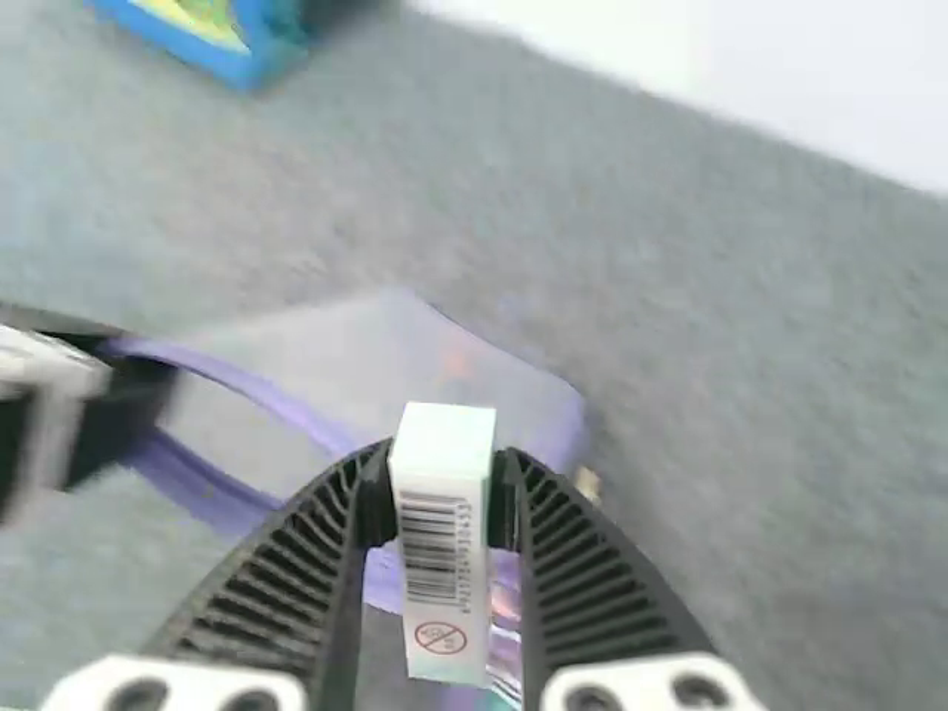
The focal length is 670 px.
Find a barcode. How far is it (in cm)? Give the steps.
Pixel: (440, 569)
Opposite edges: (402, 549), (458, 549)
Apparent size = 458 - 402 = 56 px
Physical size ≈ 1.1 cm
Distance from the camera = focal length * physical size / apparent size = 670 * 1.1 / 56 = 13.2 cm
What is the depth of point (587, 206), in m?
0.443
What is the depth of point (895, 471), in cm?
33.7
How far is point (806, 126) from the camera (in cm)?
44.2
